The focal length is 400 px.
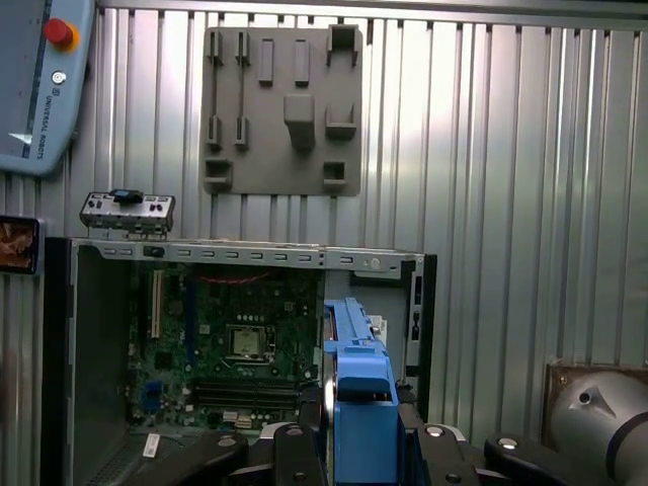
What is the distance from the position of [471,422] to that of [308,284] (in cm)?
29.6

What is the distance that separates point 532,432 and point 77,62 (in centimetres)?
76.9

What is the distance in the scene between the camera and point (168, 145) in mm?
533

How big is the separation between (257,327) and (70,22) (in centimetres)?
44.6

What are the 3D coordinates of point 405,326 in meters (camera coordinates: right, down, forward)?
(0.078, 0.075, 0.381)

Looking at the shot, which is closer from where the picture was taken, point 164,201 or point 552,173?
point 164,201

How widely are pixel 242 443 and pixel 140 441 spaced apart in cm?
51.0

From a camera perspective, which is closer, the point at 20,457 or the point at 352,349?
the point at 352,349

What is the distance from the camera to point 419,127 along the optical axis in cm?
53.5

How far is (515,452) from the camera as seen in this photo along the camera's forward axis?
10.2 cm

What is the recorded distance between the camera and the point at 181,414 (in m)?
0.527

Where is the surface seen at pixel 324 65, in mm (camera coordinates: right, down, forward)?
(1, -239, 521)

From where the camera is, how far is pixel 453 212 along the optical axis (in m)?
0.538

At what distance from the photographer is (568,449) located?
1.692 feet

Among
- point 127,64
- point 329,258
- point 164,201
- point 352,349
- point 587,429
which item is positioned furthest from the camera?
point 127,64

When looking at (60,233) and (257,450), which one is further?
(60,233)

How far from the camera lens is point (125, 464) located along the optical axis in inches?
18.42

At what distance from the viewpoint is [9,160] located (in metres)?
0.496

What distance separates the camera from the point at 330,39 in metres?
0.495

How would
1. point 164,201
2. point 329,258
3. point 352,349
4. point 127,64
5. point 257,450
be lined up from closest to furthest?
1. point 257,450
2. point 352,349
3. point 329,258
4. point 164,201
5. point 127,64

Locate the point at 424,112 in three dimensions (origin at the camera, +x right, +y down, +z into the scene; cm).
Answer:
(13.5, -18.1, 53.4)

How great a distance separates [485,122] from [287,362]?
417 mm

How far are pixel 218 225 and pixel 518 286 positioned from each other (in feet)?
1.357
